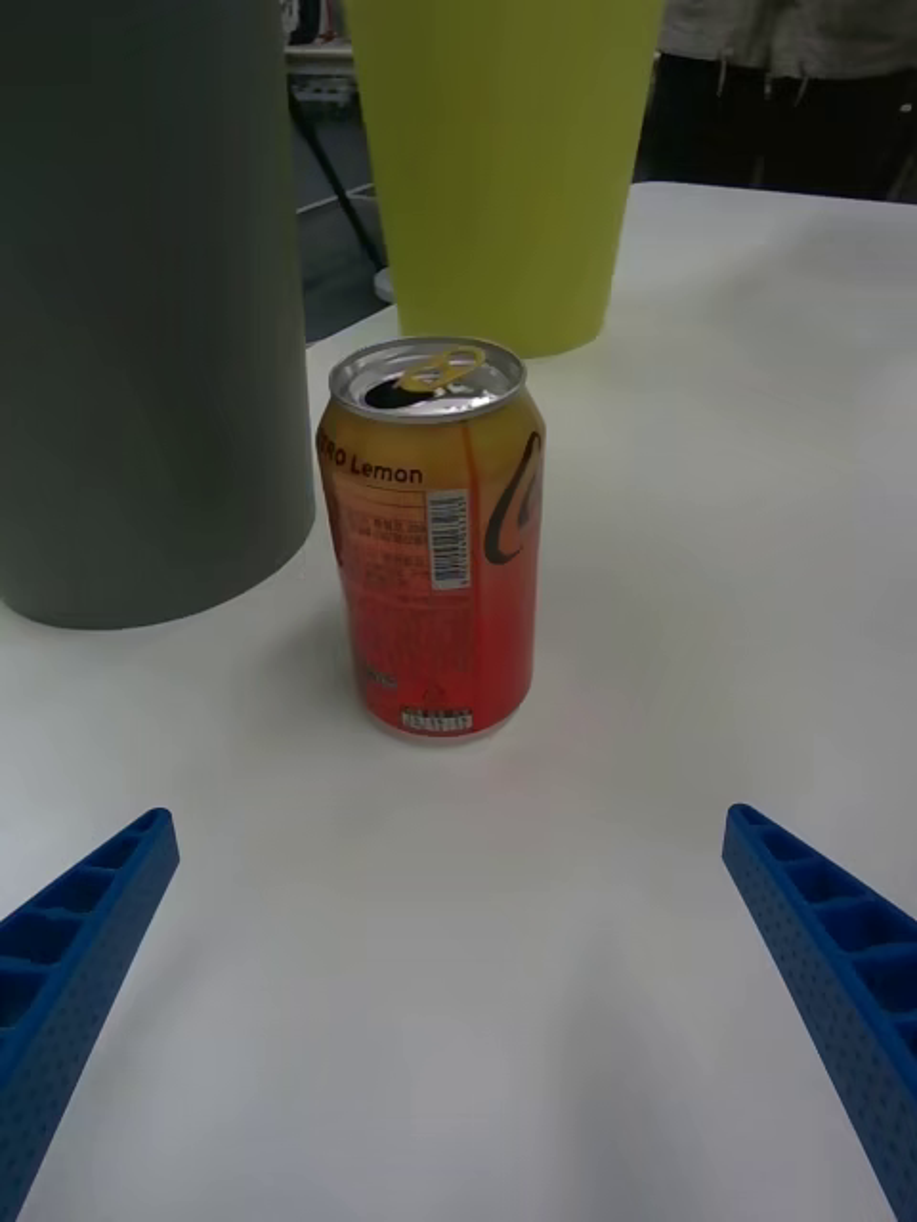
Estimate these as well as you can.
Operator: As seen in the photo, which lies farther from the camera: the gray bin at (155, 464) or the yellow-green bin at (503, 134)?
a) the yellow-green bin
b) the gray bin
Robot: a
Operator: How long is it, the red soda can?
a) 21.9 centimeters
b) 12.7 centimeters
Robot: b
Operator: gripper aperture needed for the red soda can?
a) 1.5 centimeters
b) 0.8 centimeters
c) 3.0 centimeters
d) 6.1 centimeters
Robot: d
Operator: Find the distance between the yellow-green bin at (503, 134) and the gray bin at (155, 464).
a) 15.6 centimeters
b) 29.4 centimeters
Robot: b
